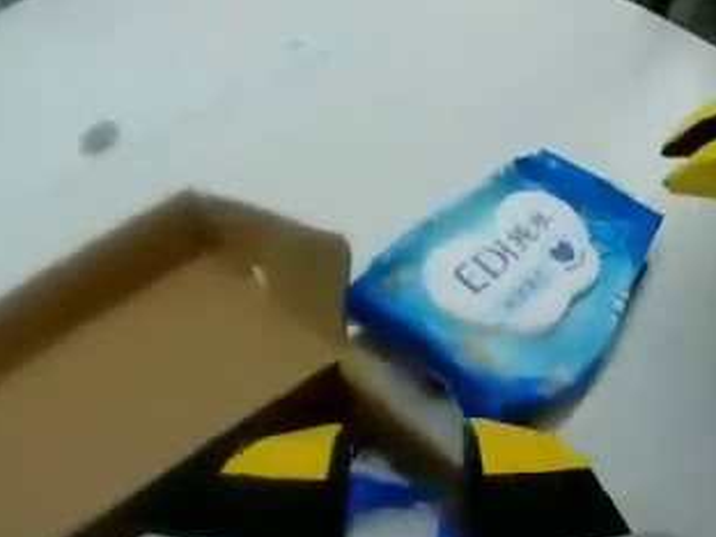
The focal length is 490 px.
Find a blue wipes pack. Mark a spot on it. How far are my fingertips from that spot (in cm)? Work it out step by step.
Where the fingertips would meet: at (398, 399), depth ≈ 12.4 cm
Blue wipes pack: at (499, 297), depth ≈ 23.6 cm
Ahead = object depth − fingertip depth = 23.6 − 12.4 = 11.2 cm
Right of the fingertips ≈ 4.8 cm
Down from the fingertips ≈ -0.9 cm
Distance = √(ahead² + right² + down²) = √(11.2² + 4.8² + (-0.9)²) = 12.2 cm
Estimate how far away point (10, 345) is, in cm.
19.7
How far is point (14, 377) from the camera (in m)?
0.19
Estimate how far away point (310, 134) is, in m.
0.37
